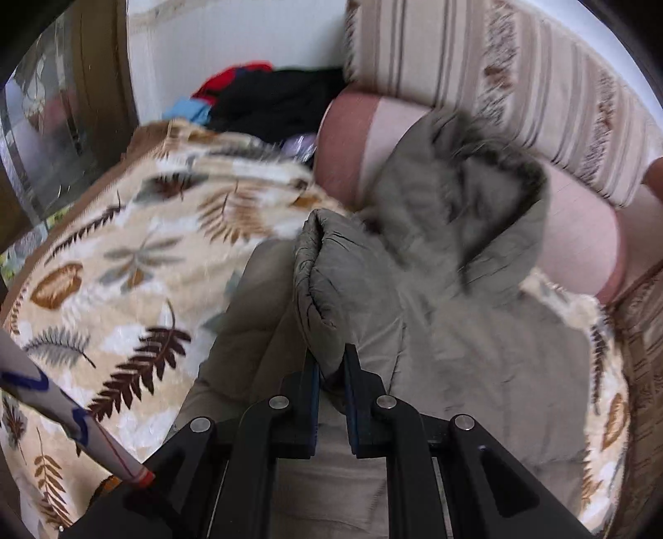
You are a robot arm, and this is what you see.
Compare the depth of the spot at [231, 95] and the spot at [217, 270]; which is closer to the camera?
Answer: the spot at [217, 270]
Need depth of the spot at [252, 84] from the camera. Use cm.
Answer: 46.8 cm
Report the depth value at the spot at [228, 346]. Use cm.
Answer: 20.4 cm
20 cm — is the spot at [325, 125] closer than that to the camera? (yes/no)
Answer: no
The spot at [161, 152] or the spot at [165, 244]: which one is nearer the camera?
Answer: the spot at [165, 244]
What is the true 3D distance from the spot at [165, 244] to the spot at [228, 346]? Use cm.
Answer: 24.8 cm
